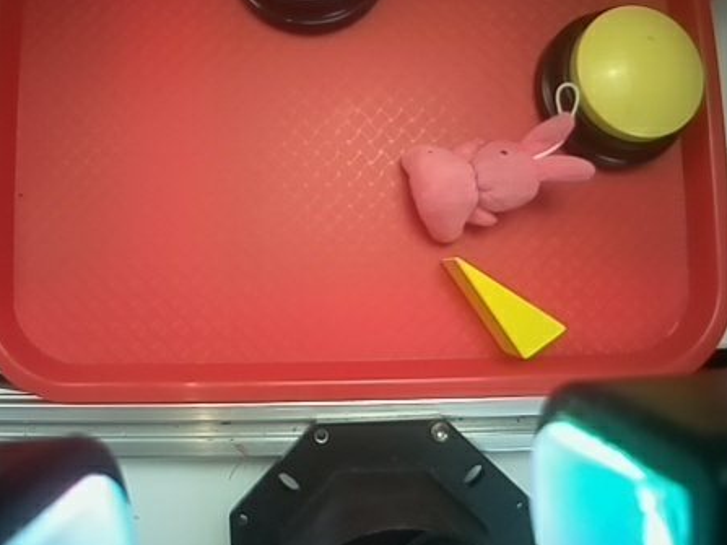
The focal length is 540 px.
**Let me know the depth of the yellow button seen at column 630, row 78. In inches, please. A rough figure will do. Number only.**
11

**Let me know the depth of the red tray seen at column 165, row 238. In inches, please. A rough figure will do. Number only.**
11

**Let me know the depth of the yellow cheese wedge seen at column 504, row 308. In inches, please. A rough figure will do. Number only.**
11

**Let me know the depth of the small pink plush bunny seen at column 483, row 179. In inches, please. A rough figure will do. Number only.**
11

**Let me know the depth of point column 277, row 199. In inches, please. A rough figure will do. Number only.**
12

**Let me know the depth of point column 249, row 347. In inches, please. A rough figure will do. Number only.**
11

